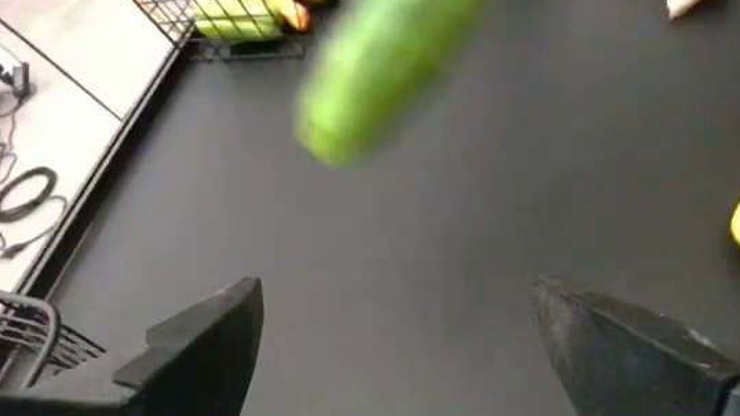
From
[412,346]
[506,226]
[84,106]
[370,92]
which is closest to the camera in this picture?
[370,92]

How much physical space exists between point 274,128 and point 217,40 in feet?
0.597

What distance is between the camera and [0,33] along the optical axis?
296.0 centimetres

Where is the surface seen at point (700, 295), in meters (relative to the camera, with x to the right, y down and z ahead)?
(0.195, 0.052, 0.266)

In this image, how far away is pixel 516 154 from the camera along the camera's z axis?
35.4 centimetres

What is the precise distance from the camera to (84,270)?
401 millimetres

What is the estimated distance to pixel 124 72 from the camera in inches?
88.86

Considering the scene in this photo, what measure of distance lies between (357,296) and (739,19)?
1.237 feet

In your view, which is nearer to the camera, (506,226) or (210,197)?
(506,226)

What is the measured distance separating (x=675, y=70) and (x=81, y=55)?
2.929 m

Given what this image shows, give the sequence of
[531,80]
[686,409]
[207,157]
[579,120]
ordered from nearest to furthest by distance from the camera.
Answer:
[686,409]
[579,120]
[531,80]
[207,157]

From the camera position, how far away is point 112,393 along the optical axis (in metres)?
0.055

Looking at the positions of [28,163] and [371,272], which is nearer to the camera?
[371,272]

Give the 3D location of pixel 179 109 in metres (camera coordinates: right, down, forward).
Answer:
(-0.216, -0.111, 0.501)

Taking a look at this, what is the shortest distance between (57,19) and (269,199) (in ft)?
11.007

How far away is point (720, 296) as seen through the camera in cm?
26.3

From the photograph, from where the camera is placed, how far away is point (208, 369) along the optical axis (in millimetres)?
76

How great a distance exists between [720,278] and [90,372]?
324 mm

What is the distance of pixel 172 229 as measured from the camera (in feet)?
1.320

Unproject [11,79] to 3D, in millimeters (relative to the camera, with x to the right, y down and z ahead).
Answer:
(-2024, -729, 2457)

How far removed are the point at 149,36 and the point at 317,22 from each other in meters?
2.302

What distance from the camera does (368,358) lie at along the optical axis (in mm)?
293

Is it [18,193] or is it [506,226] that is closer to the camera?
[506,226]
